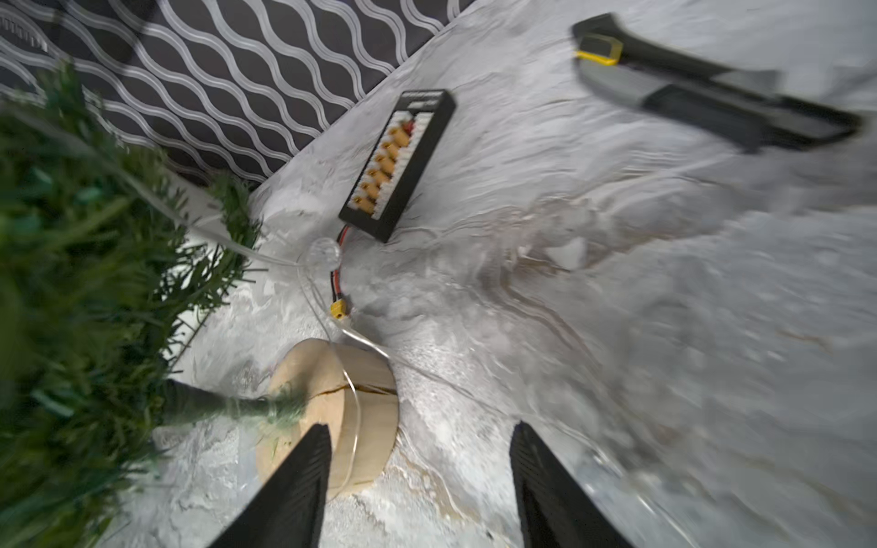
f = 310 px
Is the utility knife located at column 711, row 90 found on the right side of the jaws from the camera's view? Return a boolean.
true

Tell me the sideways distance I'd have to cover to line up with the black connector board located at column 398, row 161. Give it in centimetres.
2.7 cm to the left

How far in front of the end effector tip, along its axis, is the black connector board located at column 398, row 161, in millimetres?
about 237 mm

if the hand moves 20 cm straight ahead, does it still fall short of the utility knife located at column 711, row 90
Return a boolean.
false

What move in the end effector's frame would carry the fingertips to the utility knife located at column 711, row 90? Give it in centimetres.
14.2 cm to the right, 9.4 cm up, 11.3 cm forward

